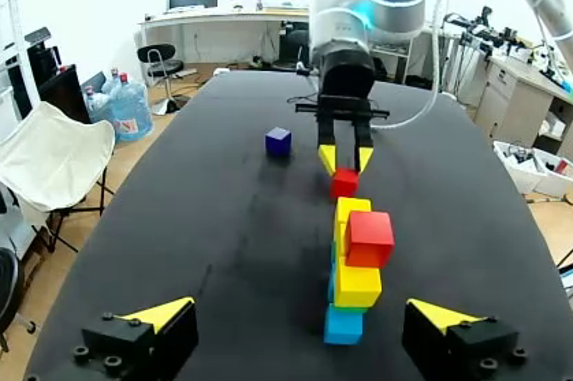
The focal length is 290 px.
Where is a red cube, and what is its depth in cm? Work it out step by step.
Pixel: (369, 243)
Opposite edges: (367, 266), (370, 211)
Size in pixels = sqrt((370 - 367)**2 + (266 - 211)**2) = 55 px
True size ~ 4.0 cm
Distance = focal length * true size / size in pixels = 290 * 4.0 / 55 = 21.1 cm
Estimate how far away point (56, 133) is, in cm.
102.1
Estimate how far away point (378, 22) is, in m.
0.392
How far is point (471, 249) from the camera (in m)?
0.336
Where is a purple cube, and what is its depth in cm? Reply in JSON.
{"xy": [278, 138], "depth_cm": 43.9}
